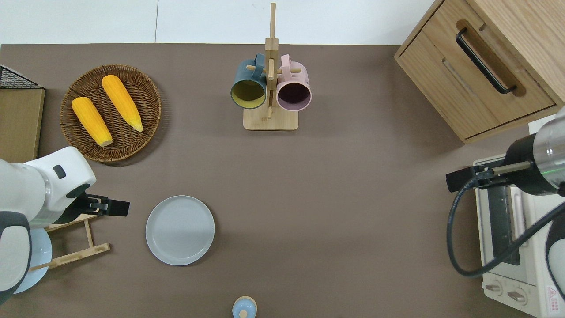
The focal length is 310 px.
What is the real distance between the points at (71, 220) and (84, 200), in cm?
3.5
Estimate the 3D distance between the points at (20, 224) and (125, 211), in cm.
21.3
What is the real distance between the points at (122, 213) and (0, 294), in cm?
23.2
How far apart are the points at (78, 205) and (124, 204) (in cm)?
8.6
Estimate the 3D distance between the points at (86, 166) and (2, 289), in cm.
17.3
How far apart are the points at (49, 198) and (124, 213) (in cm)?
15.6
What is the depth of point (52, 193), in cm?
41.5
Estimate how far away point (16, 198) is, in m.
0.36
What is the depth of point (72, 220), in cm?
48.9
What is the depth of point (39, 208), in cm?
39.8
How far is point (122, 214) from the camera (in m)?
0.55
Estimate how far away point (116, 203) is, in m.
0.53
